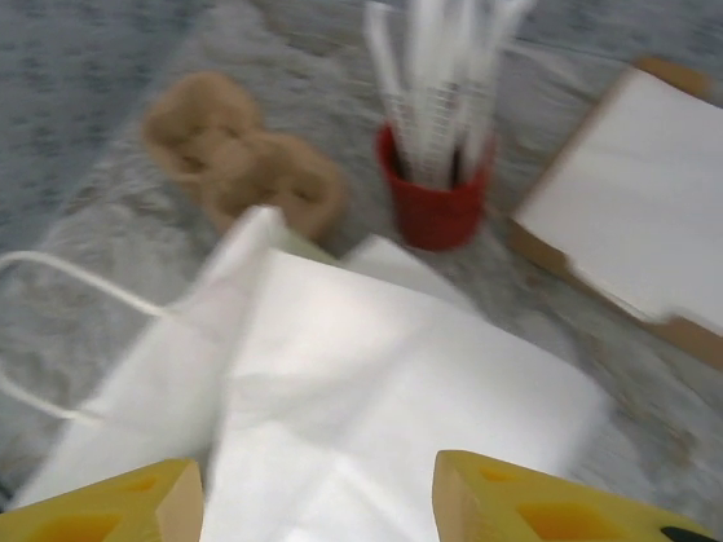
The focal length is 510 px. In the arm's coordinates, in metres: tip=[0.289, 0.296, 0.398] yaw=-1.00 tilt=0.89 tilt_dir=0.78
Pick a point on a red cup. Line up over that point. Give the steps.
Red cup: pixel (436, 220)
Spot straight below the gripper: (382, 493)
Error right in the picture: about 0.035 m
Error up in the picture: about 0.231 m
Picture right, in the arm's axes = (cos(yaw), sin(yaw)) = (cos(-1.00), sin(-1.00)) = (0.540, -0.841)
Picture up, in the arm's axes = (-sin(yaw), cos(yaw)) = (0.841, 0.540)
Move = error right * picture right + error up * picture up = 0.035 * (0.540, -0.841) + 0.231 * (0.841, 0.540) = (0.213, 0.095) m
Target = tip + move = (0.289, 0.296) + (0.213, 0.095) = (0.502, 0.391) m
Length of the move = sqrt(0.213^2 + 0.095^2) = 0.233 m
Lined up already (within 0.02 m)? 0.233 >= 0.02, so no
